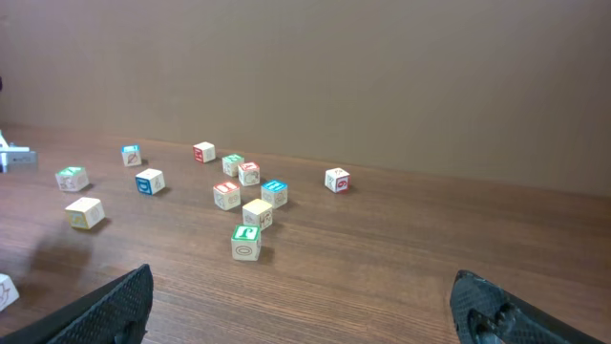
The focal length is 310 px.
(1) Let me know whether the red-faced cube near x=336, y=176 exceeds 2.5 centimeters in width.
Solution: yes
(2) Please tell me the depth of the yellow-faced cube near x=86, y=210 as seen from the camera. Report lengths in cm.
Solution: ~40.2 centimeters
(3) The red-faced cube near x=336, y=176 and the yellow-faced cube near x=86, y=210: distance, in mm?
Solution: ~361 millimeters
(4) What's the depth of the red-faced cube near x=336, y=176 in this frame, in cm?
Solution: ~51.7 centimeters
